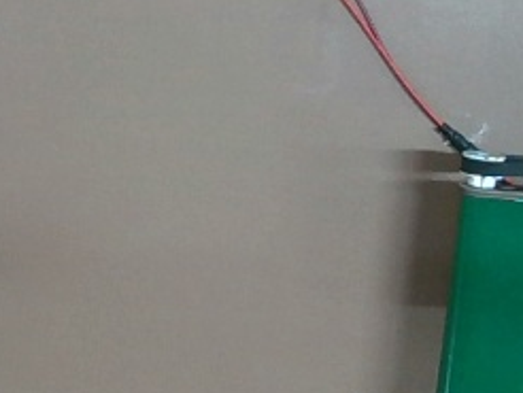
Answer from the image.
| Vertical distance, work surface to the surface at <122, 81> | 0.0 centimetres |
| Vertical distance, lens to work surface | 58.3 centimetres |
